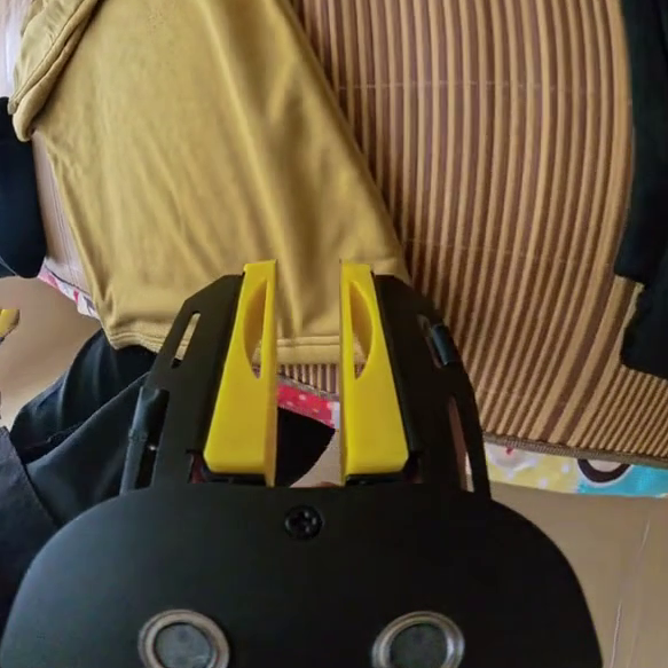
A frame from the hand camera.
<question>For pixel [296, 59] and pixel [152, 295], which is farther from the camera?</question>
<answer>Pixel [152, 295]</answer>
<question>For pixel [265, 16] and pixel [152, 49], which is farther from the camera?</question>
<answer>Pixel [152, 49]</answer>
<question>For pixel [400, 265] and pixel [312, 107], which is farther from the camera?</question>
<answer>Pixel [400, 265]</answer>
